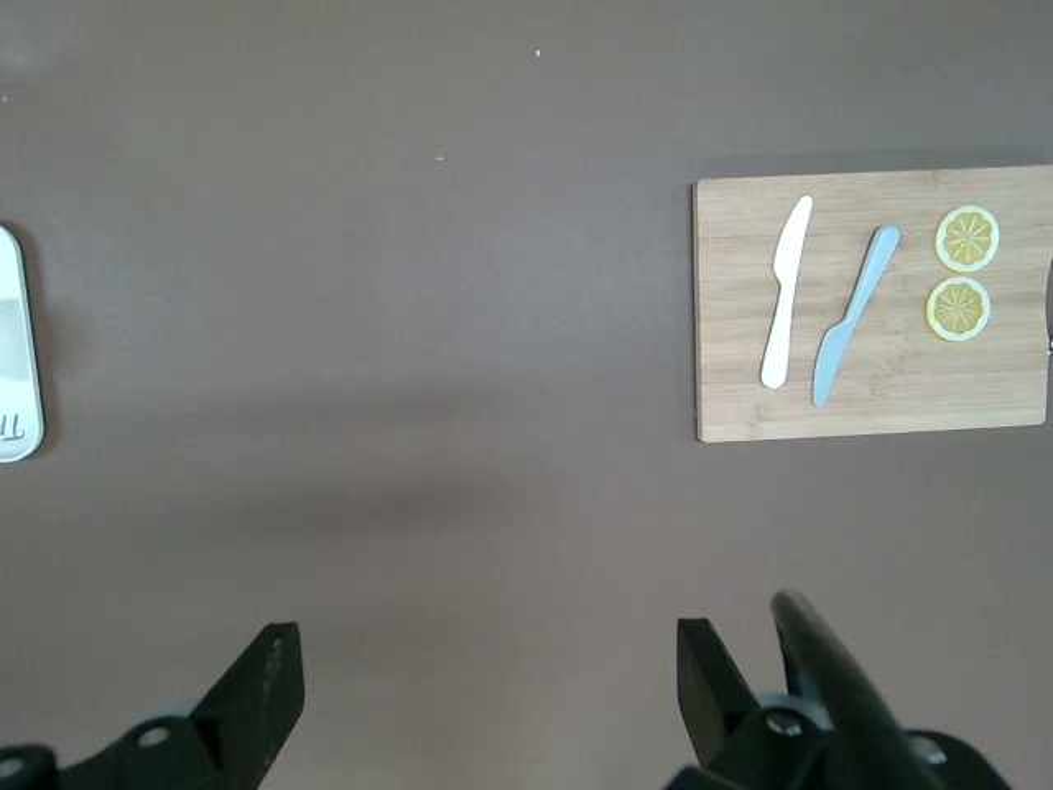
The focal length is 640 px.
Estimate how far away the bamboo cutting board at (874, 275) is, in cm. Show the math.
True size ≈ 23.7 cm
Edge pixels: (871, 172), (880, 432)
Size in pixels = sqrt((880 - 871)^2 + (432 - 172)^2) = 260 px
Distance = focal length * true size / size in pixels = 640 * 23.7 / 260 = 58.3 cm
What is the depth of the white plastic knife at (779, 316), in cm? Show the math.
True size ≈ 16.5 cm
Edge pixels: (769, 387), (797, 203)
Size in pixels = sqrt((797 - 769)^2 + (387 - 203)^2) = 186 px
Distance = focal length * true size / size in pixels = 640 * 16.5 / 186 = 56.8 cm
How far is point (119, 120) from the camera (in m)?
0.557
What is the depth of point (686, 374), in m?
0.592
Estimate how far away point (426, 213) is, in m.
0.571
